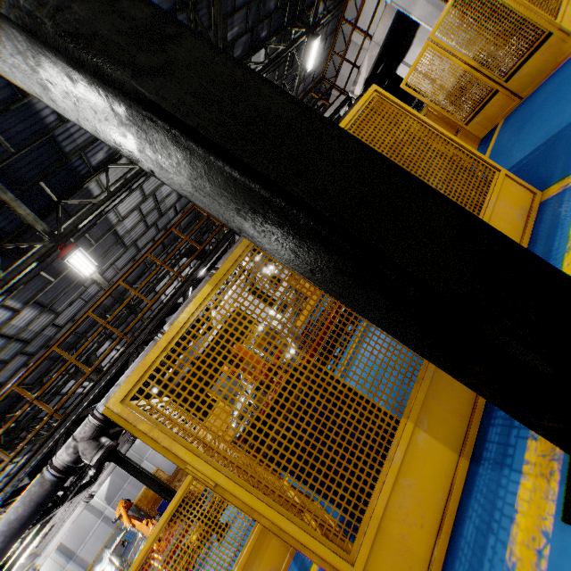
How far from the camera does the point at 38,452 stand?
582 centimetres

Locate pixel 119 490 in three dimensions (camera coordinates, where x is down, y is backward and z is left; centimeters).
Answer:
(1756, -2448, 1419)

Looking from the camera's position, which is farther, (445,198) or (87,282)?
(87,282)

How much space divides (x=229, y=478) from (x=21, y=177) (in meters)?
9.60

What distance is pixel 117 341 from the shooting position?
22.4 ft

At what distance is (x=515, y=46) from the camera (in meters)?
5.23

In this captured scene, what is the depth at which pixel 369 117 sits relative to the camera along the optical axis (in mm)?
3078

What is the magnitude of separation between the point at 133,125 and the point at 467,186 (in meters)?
3.47

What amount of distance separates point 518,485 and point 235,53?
608 inches

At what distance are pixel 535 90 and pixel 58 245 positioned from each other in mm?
11906

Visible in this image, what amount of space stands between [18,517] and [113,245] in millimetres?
9776

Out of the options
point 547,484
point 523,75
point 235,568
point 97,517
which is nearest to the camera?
point 547,484

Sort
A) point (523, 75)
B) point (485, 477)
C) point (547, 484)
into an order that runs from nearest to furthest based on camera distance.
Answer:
point (547, 484)
point (485, 477)
point (523, 75)

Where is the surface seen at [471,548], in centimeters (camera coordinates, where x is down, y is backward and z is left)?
(154, -167, -109)

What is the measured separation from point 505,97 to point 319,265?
24.4ft

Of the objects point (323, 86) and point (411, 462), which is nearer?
point (411, 462)

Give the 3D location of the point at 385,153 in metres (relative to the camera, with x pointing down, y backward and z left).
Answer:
(-1.47, -3.16, -1.11)

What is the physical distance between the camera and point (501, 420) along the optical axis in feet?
6.50

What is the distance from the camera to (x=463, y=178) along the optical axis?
3.05m

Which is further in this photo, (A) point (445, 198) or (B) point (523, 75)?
(B) point (523, 75)

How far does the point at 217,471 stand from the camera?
169cm

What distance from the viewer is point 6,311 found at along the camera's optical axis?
377 inches

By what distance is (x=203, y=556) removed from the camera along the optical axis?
250 inches
